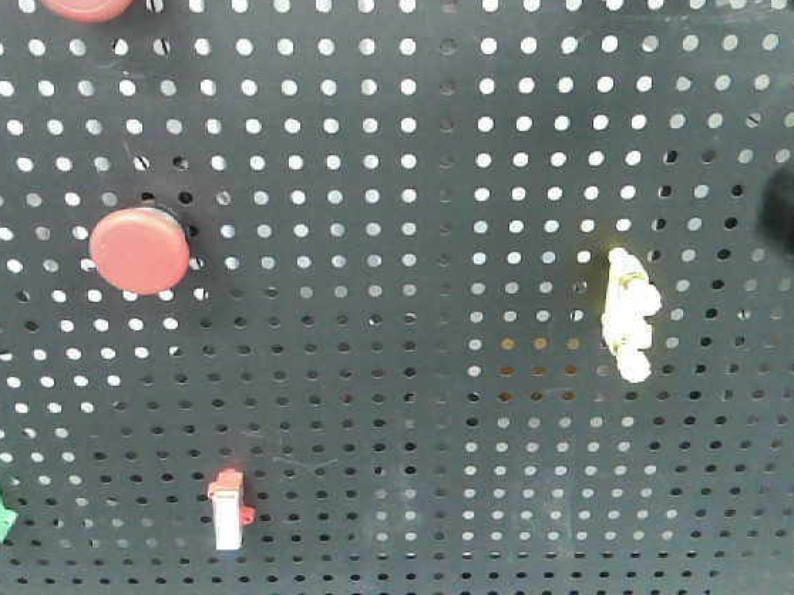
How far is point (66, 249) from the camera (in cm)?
30.9
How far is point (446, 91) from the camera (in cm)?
28.2
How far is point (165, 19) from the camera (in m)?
0.27
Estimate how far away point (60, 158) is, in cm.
29.0
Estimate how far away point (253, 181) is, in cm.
29.5
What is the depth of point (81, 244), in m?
0.31
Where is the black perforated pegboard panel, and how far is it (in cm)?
(282, 269), 31.5 cm
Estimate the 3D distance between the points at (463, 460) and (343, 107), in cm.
19.6
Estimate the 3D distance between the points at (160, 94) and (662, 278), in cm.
23.4
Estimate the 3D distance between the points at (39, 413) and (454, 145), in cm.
24.4
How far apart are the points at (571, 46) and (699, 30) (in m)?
0.05
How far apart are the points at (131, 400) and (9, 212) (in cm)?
10.7
